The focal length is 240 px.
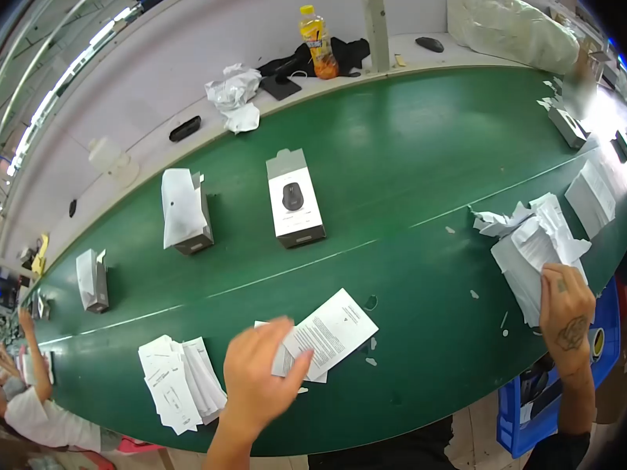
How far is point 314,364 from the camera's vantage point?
0.30m

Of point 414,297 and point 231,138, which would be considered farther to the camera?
point 231,138

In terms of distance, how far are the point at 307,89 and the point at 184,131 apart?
373mm

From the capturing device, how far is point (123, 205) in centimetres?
54.6

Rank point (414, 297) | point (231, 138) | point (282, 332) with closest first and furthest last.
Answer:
1. point (282, 332)
2. point (414, 297)
3. point (231, 138)

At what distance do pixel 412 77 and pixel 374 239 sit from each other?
47.4 centimetres

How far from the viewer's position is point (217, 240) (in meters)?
0.44

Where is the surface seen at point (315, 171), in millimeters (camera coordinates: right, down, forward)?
(5, -123, 456)

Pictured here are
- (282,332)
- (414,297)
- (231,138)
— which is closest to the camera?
(282,332)

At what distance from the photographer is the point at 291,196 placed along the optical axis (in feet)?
1.23

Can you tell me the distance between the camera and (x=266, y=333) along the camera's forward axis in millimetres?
245

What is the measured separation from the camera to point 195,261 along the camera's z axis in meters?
0.44

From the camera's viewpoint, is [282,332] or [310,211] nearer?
[282,332]

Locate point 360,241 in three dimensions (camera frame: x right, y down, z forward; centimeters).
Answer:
(7.2, 1.0, 36.6)

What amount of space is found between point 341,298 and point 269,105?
1.596 feet

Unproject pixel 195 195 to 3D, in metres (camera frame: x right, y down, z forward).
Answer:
(-0.218, -0.076, 0.404)

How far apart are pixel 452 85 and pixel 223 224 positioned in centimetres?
68.6

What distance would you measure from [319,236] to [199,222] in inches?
8.20

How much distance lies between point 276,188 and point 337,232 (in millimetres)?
122

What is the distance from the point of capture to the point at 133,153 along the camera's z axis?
65.8cm

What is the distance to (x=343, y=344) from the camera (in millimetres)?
306

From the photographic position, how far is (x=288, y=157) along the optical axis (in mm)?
406

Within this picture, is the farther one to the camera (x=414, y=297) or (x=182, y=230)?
(x=182, y=230)
